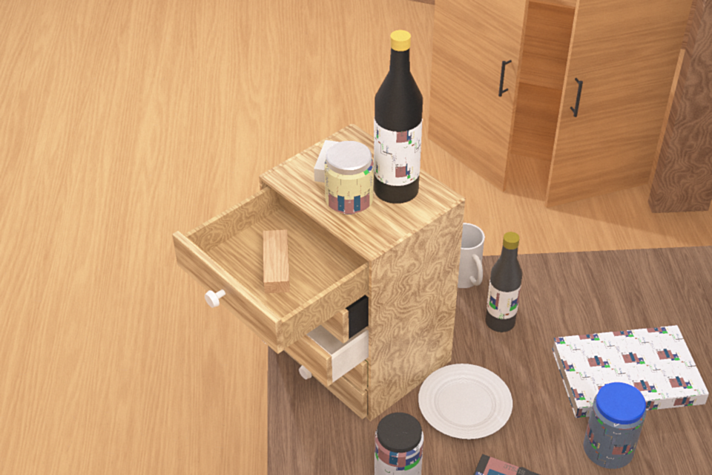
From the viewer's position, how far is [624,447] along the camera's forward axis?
1822 millimetres

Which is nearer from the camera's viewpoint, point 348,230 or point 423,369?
point 348,230

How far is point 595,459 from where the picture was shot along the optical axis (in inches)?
73.39

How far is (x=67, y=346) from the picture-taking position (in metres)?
2.983

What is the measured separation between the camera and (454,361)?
2.048m

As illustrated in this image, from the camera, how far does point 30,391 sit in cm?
286.9

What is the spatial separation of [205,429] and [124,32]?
6.439 feet

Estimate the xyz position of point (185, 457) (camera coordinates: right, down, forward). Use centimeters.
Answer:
(-43.5, 56.2, 271.3)

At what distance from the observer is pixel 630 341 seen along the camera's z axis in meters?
2.043

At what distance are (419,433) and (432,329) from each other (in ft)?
0.767

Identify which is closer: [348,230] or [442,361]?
[348,230]

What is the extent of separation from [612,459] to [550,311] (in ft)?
1.260

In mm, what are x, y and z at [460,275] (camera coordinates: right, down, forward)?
(214, 78, 2166)

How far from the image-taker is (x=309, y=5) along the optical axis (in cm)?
428.8

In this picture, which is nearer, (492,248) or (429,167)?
(492,248)

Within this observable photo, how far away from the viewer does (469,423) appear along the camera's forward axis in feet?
6.356

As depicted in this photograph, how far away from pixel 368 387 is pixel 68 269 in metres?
1.596
